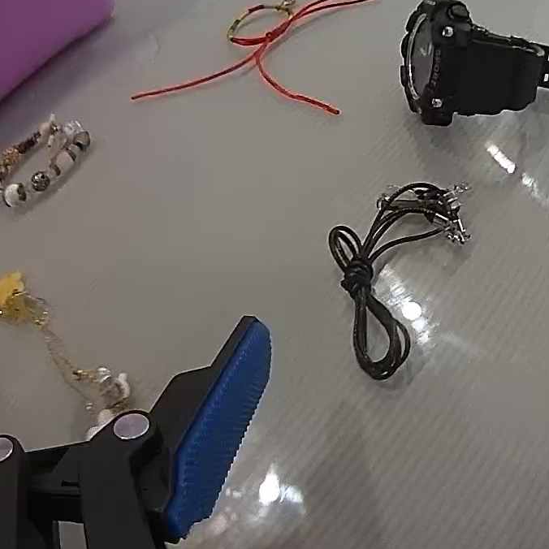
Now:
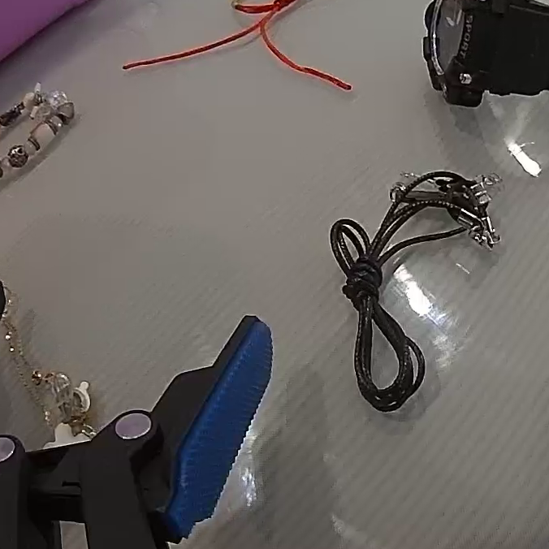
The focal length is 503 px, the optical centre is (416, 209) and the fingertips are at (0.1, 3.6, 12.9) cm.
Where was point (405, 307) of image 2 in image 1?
[392, 297]
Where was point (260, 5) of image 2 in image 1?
[253, 37]
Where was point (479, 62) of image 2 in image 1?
[447, 88]
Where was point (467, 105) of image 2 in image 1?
[440, 125]
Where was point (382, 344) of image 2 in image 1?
[375, 327]
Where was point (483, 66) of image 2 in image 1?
[451, 92]
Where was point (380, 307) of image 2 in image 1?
[372, 297]
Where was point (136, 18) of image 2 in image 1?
[137, 50]
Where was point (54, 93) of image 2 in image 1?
[68, 123]
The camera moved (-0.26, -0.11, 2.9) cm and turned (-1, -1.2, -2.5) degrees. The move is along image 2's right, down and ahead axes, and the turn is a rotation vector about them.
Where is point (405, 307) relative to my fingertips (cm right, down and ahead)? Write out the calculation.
Match in image 1: (392, 297)
Lens distortion: small
With the camera's turn undone = (392, 297) rotated by (1, 1.2, 2.5) degrees = (399, 287)
Disparity in y = 287 - 307 = -20 px
Pixels from centre = 287 - 209 = 78 px
Depth = (focal length × move down - pixels from centre × move ahead) / disparity = (503 × (-0.11) - 78 × 2.9) / (-20) = (-55.33 - 226.2) / (-20) = -281.53 / (-20) = 14.1 cm
Right of the camera = (x - centre x) × depth / focal length = (405 - 416) × 14.1 / 503 = -0.3 cm
Down from the camera = (y - centre y) × depth / focal length = (307 - 209) × 14.1 / 503 = 2.7 cm
From the fingertips = (right, down, depth) - fingertips = (-0.3, 2.7, 14.1) - (0.1, 3.6, 12.9) = (-0.4, -0.9, 1.2) cm
Would the fingertips close on that exact spot? maybe
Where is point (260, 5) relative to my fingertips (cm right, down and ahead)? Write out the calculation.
Match in image 1: (253, 37)
Lens distortion: too large to triangulate
Depth ≈ 25.1 cm
Right of the camera ≈ -8.6 cm
Down from the camera ≈ -11.3 cm
From the fingertips = (right, down, depth) - fingertips = (-8.6, -11.3, 25.1) - (0.1, 3.6, 12.9) = (-8.7, -14.9, 12.2) cm
Would the fingertips close on that exact spot? no
